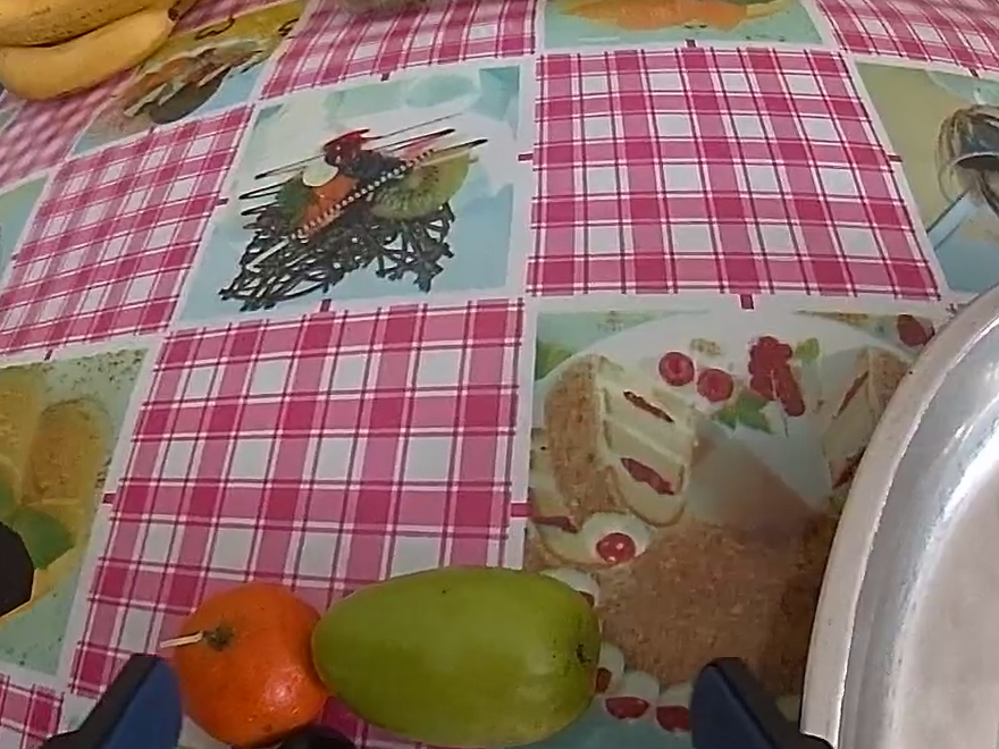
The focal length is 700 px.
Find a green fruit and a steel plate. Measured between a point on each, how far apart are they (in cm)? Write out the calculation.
Green fruit: at (468, 655), depth ≈ 11.9 cm
Steel plate: at (954, 696), depth ≈ 11.3 cm
Difference in the image plane ≈ 10.8 cm
Depth difference = 11.9 - 11.3 = 0.6 cm
Total distance = √(difference in the image plane² + depth difference²) = √(10.8² + 0.6²) = 10.8 cm
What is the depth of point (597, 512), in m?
0.16
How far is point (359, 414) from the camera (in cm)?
18.4
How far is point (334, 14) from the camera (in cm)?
29.7
